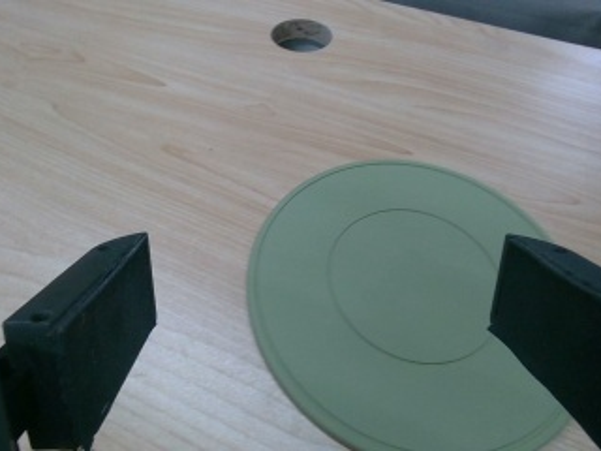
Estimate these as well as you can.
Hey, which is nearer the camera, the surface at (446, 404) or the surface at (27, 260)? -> surface at (446, 404)
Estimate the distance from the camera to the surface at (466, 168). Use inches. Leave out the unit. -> 9.9
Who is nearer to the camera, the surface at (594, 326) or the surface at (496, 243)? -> surface at (594, 326)
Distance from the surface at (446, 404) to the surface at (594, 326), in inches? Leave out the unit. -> 4.4
